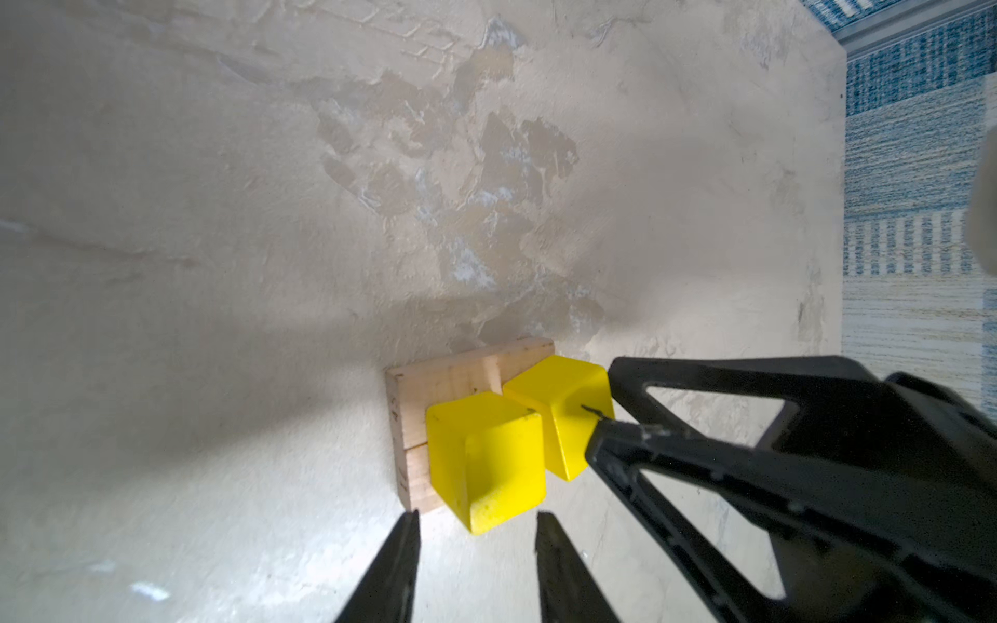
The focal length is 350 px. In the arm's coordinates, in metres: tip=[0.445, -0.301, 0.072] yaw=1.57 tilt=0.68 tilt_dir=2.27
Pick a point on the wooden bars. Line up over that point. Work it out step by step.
Wooden bars: pixel (448, 378)
Spot straight below the gripper: (449, 475)
Gap right in the picture ≈ 0.012 m
Gap up in the picture ≈ 0.022 m
Picture right, in the arm's axes = (cos(yaw), sin(yaw)) = (cos(1.57), sin(1.57)) = (0.001, 1.000)
Picture up, in the arm's axes = (-sin(yaw), cos(yaw)) = (-1.000, 0.001)
Move = gap right × picture right + gap up × picture up = 0.012 × (0.001, 1.000) + 0.022 × (-1.000, 0.001) = (-0.022, 0.012) m
New position = tip + move = (0.445, -0.301) + (-0.022, 0.012) = (0.423, -0.289) m
Distance to move = √((-0.022)² + 0.012²) = 0.025 m
Lined up before the move (within 0.02 m)? 0.025 ≥ 0.02, so no
